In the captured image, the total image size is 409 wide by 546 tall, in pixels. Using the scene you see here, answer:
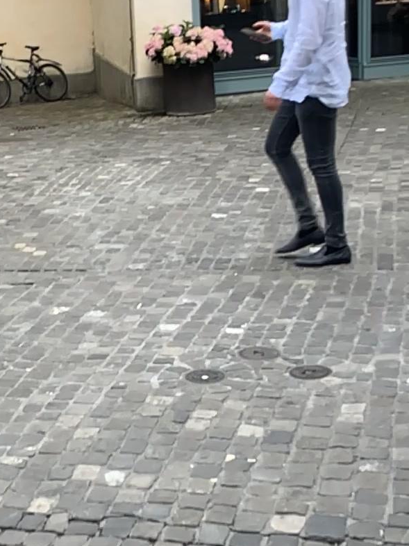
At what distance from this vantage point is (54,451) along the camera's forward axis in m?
3.90

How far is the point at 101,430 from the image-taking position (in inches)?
160

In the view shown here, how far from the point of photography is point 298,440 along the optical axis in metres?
3.89

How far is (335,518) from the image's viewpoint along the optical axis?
3364 mm

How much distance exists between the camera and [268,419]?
4.08 meters
